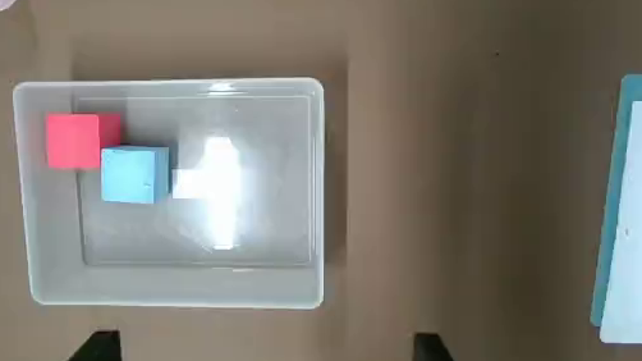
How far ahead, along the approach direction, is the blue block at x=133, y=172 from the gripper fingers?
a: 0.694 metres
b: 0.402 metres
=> b
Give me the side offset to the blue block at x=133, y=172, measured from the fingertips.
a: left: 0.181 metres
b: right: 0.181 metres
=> a
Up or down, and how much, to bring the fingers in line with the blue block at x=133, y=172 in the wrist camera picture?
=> up: 0.008 metres
